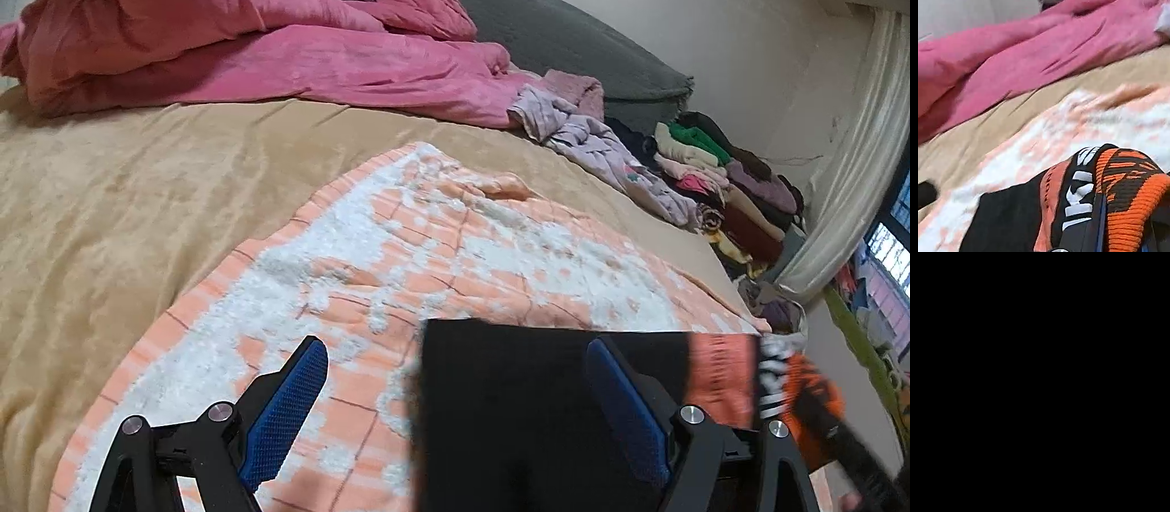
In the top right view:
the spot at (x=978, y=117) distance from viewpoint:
803 millimetres
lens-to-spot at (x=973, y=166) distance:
531 millimetres
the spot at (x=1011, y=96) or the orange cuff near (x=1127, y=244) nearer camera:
the orange cuff near (x=1127, y=244)
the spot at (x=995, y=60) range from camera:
924 millimetres
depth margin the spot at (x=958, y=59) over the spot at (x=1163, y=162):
512 millimetres
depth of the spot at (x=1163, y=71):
642 millimetres
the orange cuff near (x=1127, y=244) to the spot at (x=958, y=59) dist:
852 millimetres
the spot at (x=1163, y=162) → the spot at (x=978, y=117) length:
590 millimetres
